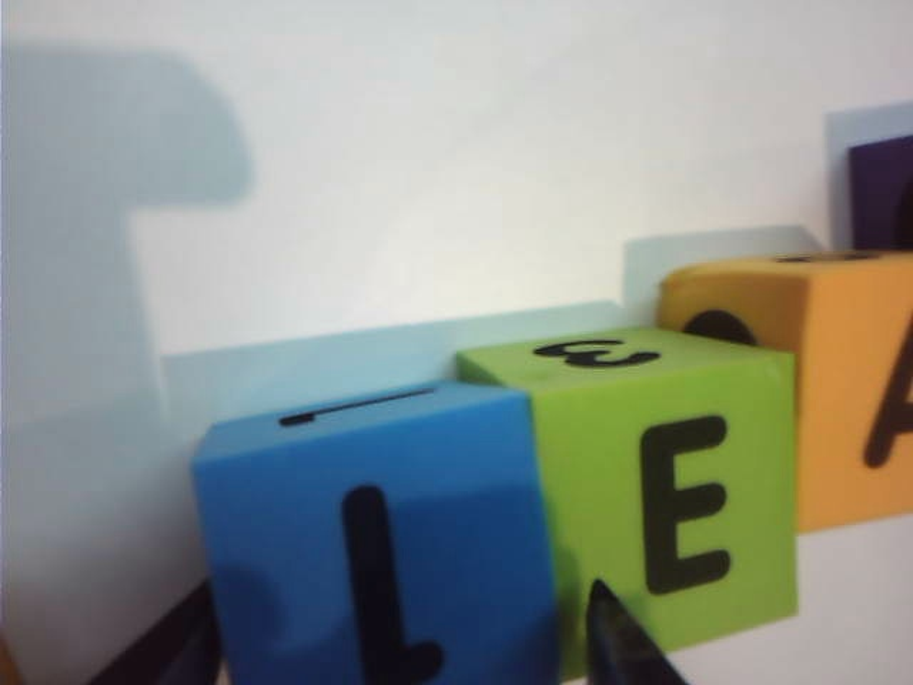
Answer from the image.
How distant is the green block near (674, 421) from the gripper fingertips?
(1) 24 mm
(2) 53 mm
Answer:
(2)
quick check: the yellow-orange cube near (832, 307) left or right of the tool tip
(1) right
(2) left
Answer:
(1)
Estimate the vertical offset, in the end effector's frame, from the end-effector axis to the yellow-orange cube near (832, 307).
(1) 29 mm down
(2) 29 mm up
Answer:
(2)
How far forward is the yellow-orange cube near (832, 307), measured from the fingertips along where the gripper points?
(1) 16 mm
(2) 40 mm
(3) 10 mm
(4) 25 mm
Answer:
(2)
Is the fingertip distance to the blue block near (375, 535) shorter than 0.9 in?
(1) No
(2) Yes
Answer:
(2)
